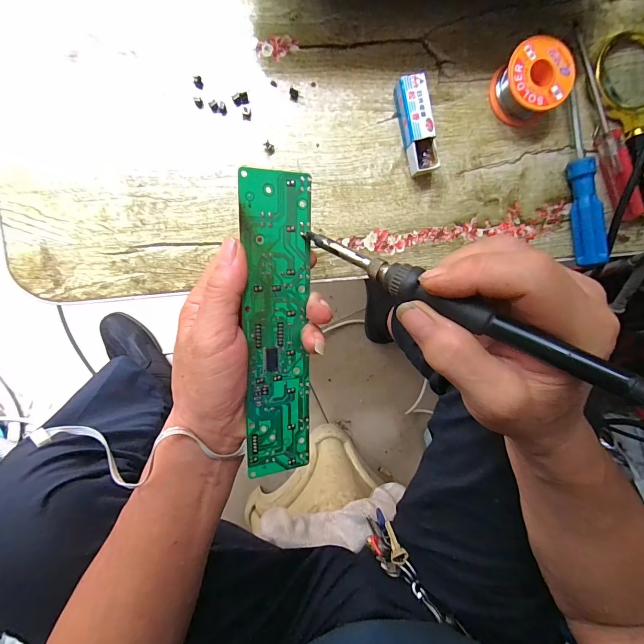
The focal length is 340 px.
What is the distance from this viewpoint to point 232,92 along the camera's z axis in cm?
27.8

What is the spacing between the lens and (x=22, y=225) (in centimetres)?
27.7

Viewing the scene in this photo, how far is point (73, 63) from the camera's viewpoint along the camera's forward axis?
26.6cm

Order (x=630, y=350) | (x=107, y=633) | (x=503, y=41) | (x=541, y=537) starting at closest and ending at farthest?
(x=107, y=633), (x=541, y=537), (x=503, y=41), (x=630, y=350)

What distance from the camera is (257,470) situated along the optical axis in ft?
0.809

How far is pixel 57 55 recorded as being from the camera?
264mm

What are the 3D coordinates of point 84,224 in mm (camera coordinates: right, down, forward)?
(-192, -79, 279)

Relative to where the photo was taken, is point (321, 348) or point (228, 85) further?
point (228, 85)

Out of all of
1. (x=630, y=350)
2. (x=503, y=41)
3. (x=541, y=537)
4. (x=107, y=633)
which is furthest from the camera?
(x=630, y=350)

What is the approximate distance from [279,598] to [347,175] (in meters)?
0.444

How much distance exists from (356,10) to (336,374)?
63.3cm

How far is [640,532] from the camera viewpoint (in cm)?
24.0

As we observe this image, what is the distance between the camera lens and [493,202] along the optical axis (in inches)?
12.00

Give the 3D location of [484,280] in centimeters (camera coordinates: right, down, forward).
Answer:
(7.3, -1.9, 15.5)

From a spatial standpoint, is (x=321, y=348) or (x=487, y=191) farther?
(x=487, y=191)

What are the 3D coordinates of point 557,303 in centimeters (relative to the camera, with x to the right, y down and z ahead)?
(10.1, -0.8, 14.8)

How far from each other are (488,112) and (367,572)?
1.685 ft

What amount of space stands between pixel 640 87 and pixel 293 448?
16.75 inches

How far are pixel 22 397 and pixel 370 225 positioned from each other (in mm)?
840

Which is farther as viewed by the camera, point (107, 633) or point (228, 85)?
point (228, 85)

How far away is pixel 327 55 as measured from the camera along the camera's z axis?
11.16 inches

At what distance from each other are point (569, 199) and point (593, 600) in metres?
0.323

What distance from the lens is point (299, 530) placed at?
0.520 meters
